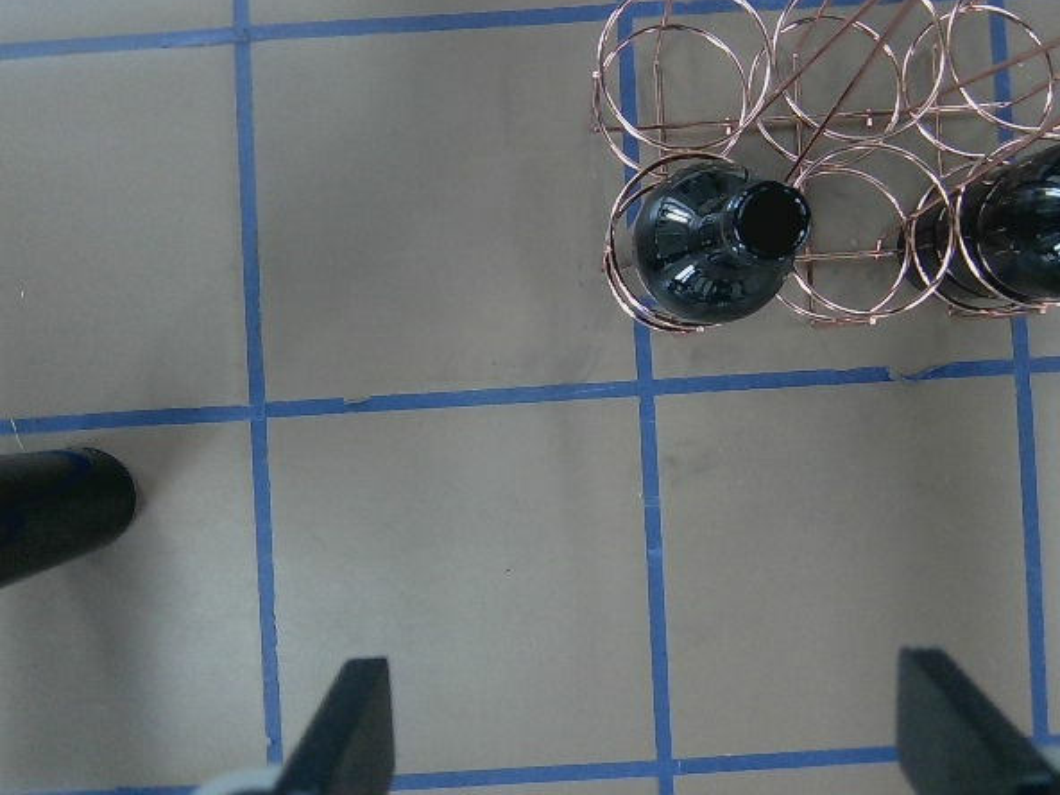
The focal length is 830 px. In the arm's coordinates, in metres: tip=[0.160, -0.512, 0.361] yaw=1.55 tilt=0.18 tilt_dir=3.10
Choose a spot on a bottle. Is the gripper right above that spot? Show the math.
Bottle: pixel (718, 274)
Where the gripper would land: (598, 496)
Offset right in the picture ≈ 0.049 m
Offset up in the picture ≈ 0.106 m
Picture right, in the arm's axes = (cos(yaw), sin(yaw)) = (cos(1.55), sin(1.55)) = (0.021, 1.000)
Picture up, in the arm's axes = (-sin(yaw), cos(yaw)) = (-1.000, 0.021)
Move = offset right × picture right + offset up × picture up = 0.049 × (0.021, 1.000) + 0.106 × (-1.000, 0.021) = (-0.105, 0.051) m
Goal = tip + move = (0.160, -0.512) + (-0.105, 0.051) = (0.055, -0.461) m
Distance to move = √((-0.105)² + 0.051²) = 0.117 m
Lined up (within 0.02 m)? 0.117 ≥ 0.02, so no
